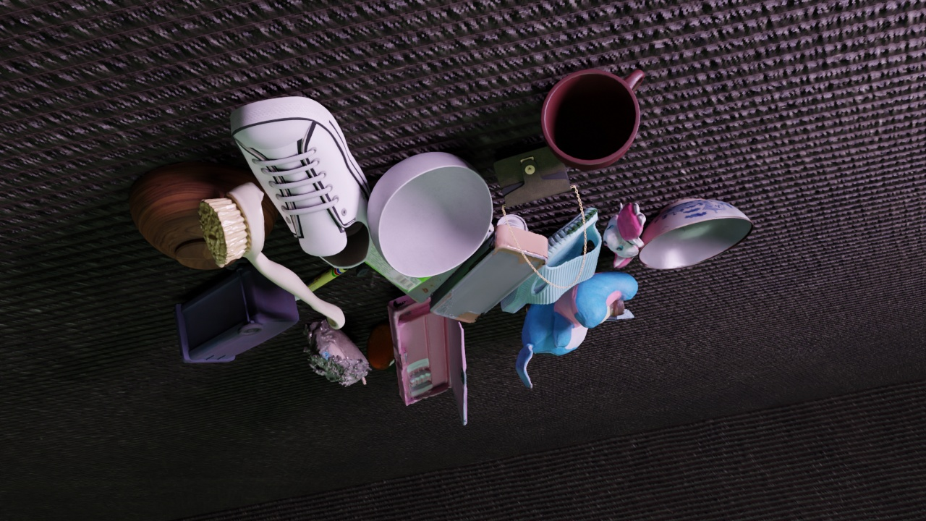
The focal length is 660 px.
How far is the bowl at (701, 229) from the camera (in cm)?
89.1
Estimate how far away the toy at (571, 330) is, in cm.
99.4
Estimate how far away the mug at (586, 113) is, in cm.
62.9
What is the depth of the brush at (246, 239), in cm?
70.0
